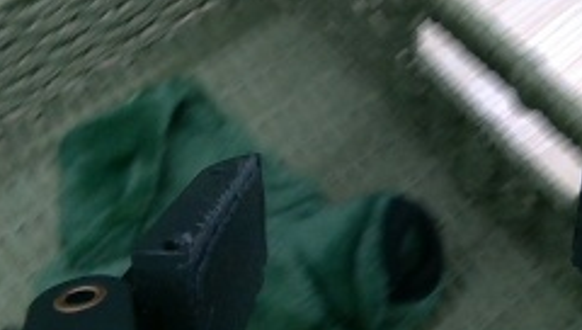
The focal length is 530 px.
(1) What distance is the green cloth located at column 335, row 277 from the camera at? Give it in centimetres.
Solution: About 19.3 cm from the camera.
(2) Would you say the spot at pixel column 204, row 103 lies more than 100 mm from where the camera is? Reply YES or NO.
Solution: YES.
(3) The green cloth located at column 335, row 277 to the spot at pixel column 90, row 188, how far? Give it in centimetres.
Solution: approx 13.6 cm
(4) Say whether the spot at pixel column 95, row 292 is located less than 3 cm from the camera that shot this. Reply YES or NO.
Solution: NO.
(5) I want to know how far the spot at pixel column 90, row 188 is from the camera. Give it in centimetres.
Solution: The spot at pixel column 90, row 188 sits about 26.8 cm away.
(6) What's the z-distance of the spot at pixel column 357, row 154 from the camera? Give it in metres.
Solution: The depth is 0.264 m.
